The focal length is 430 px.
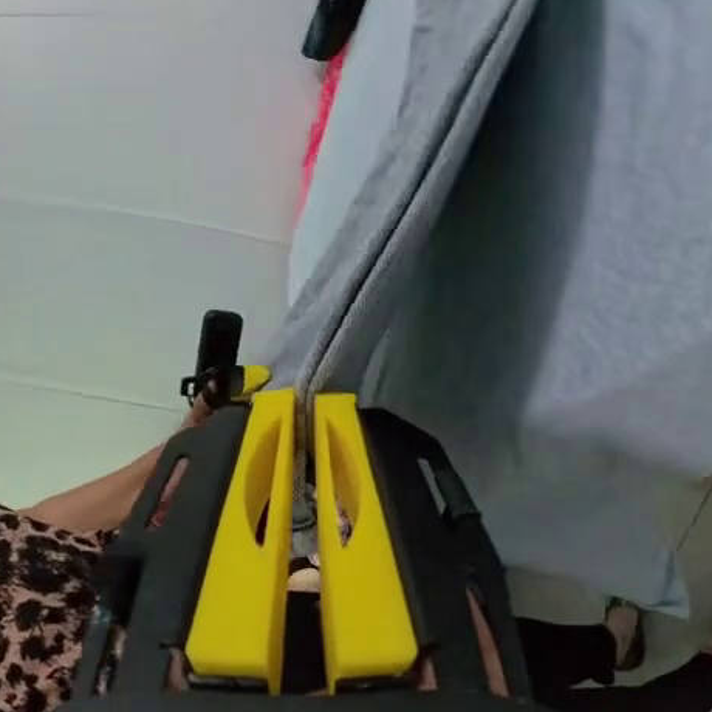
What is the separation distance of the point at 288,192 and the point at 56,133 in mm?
797

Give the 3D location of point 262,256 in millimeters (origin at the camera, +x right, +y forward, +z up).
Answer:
(-297, 1357, 328)

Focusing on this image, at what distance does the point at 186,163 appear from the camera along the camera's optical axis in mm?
1231

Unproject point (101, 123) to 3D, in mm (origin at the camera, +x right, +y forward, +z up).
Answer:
(-775, 1113, 773)

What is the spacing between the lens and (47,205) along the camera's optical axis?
44.07 inches

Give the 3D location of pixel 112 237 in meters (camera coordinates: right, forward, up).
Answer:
(-0.767, 1.214, 0.402)

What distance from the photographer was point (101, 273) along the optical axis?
3.969 ft

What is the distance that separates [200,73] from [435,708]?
153.9cm

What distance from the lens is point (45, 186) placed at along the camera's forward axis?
1104 mm

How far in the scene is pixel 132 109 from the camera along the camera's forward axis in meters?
1.13

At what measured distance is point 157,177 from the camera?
47.91 inches

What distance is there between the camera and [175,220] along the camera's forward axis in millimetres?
1270

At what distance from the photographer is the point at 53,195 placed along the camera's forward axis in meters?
1.12

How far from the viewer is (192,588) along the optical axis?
6.2 cm

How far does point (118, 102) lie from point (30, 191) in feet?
1.32

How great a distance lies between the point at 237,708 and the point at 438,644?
0.03 m
